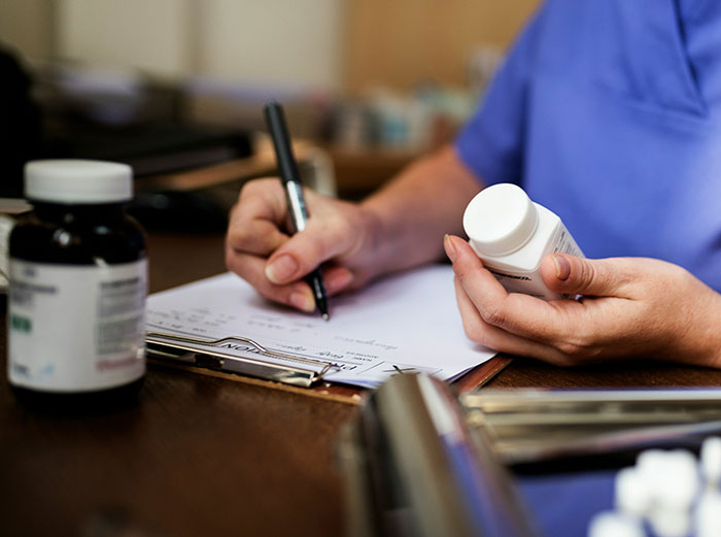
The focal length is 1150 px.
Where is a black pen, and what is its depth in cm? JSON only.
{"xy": [293, 192], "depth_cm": 79.1}
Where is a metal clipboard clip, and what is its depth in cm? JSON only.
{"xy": [234, 361], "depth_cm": 62.8}
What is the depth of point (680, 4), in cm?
85.2
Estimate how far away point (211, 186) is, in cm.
108.0
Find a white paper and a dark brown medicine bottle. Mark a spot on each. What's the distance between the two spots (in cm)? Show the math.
White paper: at (351, 330), depth ≈ 71.4 cm
Dark brown medicine bottle: at (77, 288), depth ≈ 52.4 cm
Offset in the image plane ≈ 12.7 cm
Depth offset = 71.4 - 52.4 = 19.0 cm
Total distance = √(offset in the image plane² + depth offset²) = √(12.7² + 19.0²) = 22.9 cm
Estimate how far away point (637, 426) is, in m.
0.54
